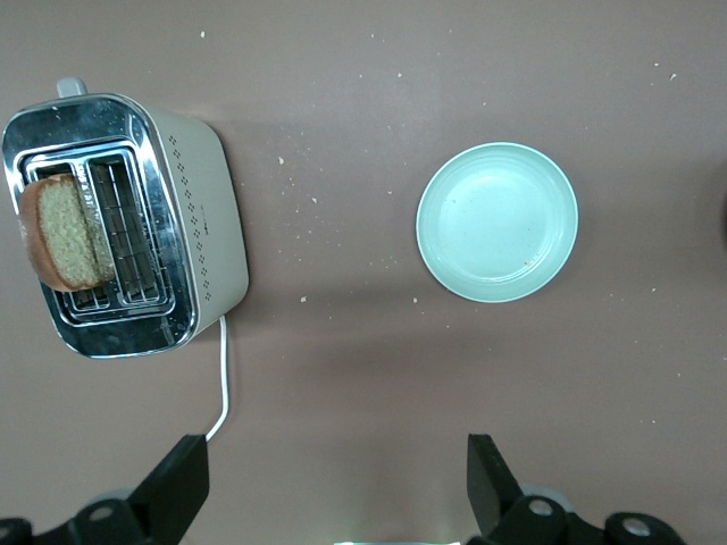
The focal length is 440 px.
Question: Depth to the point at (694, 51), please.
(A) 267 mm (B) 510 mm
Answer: (B)

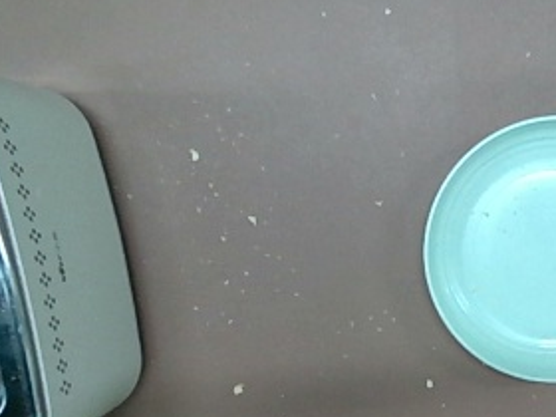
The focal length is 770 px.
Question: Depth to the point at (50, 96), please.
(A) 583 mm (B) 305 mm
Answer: (A)

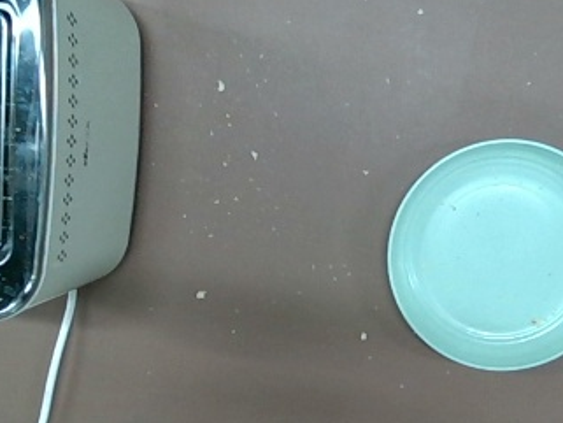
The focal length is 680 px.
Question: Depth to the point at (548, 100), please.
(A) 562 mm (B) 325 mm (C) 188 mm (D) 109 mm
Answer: (A)

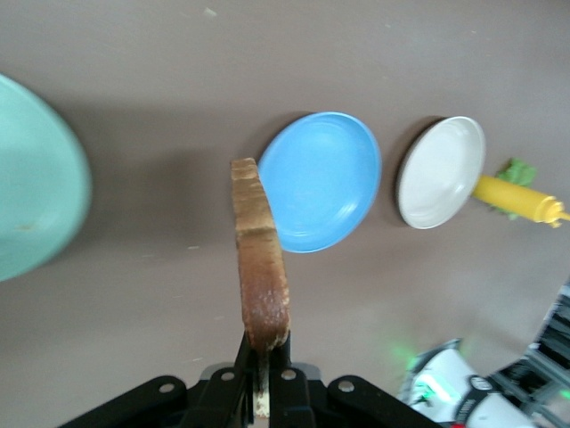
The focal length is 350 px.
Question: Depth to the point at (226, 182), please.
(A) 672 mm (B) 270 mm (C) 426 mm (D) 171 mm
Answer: (C)

